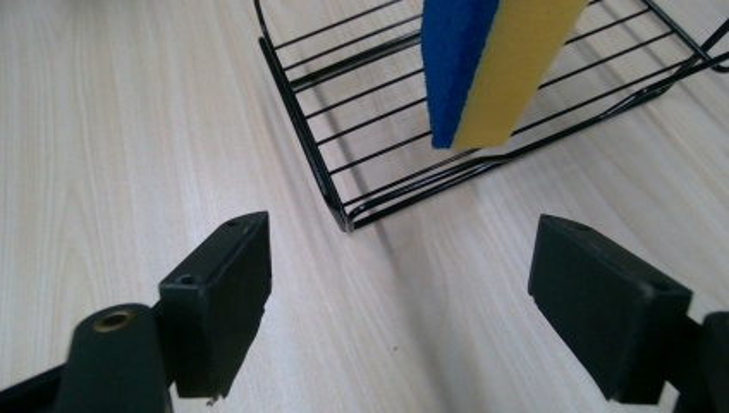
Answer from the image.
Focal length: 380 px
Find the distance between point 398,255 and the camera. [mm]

194 mm.

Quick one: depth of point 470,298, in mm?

182 mm.

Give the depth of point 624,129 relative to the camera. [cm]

20.6 cm.

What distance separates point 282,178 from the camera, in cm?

21.9 cm.

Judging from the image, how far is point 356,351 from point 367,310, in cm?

2.0 cm.

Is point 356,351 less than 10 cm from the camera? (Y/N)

N.

